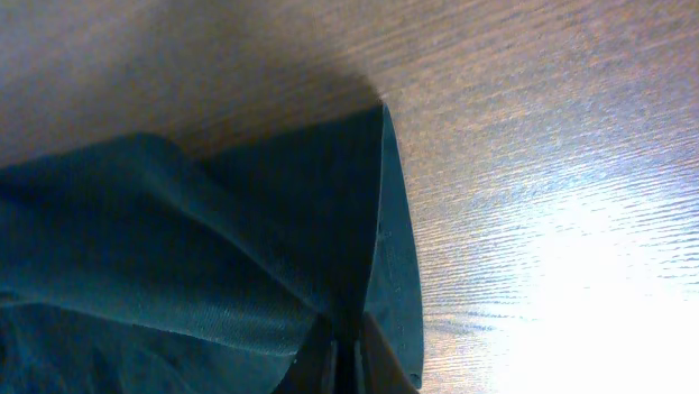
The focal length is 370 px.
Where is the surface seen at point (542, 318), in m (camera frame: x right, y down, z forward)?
(0.126, 0.079, 0.238)

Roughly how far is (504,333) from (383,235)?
4.29 inches

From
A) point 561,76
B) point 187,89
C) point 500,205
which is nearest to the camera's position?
point 561,76

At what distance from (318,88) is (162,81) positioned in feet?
0.374

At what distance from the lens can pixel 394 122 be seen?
0.736 feet

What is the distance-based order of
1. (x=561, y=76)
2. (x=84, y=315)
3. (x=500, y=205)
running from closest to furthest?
(x=561, y=76), (x=500, y=205), (x=84, y=315)

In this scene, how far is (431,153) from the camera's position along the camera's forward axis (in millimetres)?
224

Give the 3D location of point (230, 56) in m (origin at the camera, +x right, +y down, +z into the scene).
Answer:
(-0.078, -0.092, 0.236)

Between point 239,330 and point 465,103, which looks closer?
point 465,103

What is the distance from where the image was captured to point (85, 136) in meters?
0.278

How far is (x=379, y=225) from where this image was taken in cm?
23.0

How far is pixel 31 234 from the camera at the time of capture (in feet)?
0.911

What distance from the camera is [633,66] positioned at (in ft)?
0.623

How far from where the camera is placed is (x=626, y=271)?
0.218 metres

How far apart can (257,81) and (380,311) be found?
0.568 feet

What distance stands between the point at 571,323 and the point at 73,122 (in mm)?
386

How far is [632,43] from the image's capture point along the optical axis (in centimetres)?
18.7

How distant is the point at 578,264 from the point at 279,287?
7.34 inches

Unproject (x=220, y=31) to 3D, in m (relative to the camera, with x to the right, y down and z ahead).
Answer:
(-0.083, -0.107, 0.233)

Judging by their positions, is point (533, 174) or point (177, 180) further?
point (177, 180)

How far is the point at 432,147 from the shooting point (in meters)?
0.223

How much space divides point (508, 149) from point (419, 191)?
0.190 feet

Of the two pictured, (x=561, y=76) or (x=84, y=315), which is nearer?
(x=561, y=76)
